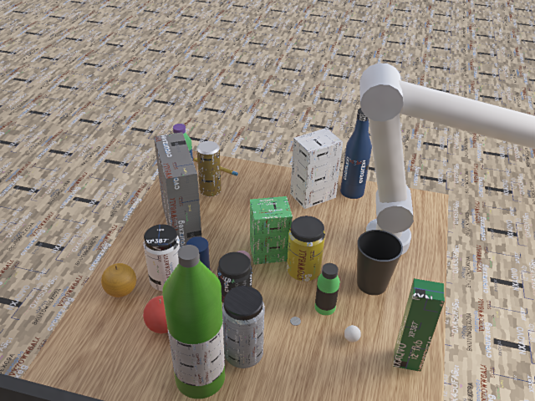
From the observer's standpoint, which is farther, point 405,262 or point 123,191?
point 123,191

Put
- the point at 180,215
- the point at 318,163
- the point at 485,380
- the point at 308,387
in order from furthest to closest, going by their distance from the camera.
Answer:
the point at 485,380, the point at 318,163, the point at 180,215, the point at 308,387

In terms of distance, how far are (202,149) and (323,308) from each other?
467 mm

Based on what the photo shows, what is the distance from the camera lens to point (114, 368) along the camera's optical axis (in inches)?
39.92

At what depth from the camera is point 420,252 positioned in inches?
49.43

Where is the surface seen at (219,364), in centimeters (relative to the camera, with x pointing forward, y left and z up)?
(94.3, 8.0, -27.3)

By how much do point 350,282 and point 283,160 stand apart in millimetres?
1591

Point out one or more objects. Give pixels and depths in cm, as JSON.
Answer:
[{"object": "bottle", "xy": [357, 159], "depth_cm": 131.8}]

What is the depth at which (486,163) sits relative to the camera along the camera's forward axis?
9.021 ft

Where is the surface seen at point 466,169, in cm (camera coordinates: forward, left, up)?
(271.0, -94.7, 15.0)

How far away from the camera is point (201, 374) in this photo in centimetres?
92.7

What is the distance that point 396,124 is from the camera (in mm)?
1062

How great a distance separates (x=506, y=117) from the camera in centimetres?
102.1

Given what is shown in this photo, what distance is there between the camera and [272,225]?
1150 millimetres

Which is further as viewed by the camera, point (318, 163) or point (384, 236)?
point (318, 163)

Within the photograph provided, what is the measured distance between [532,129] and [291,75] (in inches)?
97.54

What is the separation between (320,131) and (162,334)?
0.579m

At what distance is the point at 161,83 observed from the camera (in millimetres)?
3292
